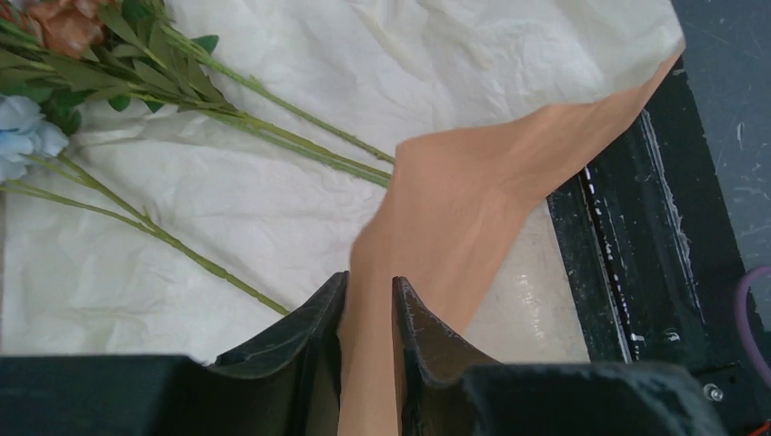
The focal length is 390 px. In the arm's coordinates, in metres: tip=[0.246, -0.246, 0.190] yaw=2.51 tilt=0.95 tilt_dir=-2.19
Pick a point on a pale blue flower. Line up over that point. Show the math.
Pale blue flower: pixel (30, 136)
Where the gripper would land: (384, 273)
Offset right in the picture: about -0.257 m
Offset up in the picture: about 0.098 m
Picture right, in the arm's axes = (cos(yaw), sin(yaw)) = (cos(2.51), sin(2.51)) = (-0.807, 0.590)
Picture up, in the arm's axes = (-sin(yaw), cos(yaw)) = (-0.590, -0.807)
Move = offset right * picture right + offset up * picture up = -0.257 * (-0.807, 0.590) + 0.098 * (-0.590, -0.807) = (0.150, -0.231) m
Target = tip + move = (0.246, -0.246) + (0.150, -0.231) = (0.396, -0.477) m
Distance to move = sqrt(0.150^2 + (-0.231)^2) = 0.275 m
Already lined up (within 0.02 m)? 0.275 >= 0.02, so no
